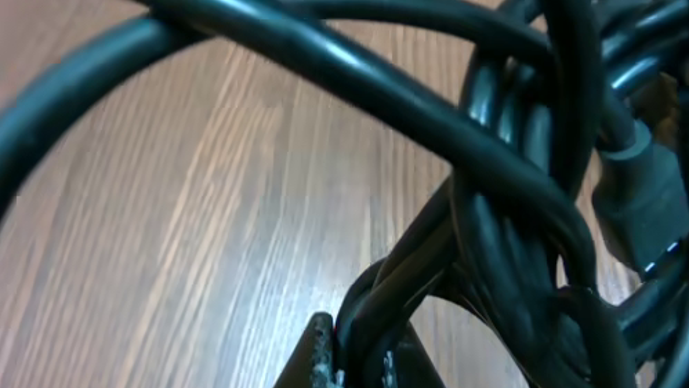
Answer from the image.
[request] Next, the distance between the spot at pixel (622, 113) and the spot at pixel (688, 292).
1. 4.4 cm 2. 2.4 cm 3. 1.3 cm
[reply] 1
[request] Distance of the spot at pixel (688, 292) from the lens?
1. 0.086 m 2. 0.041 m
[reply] 1
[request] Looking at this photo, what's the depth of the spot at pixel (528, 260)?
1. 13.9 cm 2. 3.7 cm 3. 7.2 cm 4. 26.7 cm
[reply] 3
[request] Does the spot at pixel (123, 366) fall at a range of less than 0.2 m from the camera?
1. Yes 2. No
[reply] 2
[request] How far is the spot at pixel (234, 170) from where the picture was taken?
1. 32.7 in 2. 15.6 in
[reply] 2
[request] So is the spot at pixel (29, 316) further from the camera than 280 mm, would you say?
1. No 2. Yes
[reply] 2
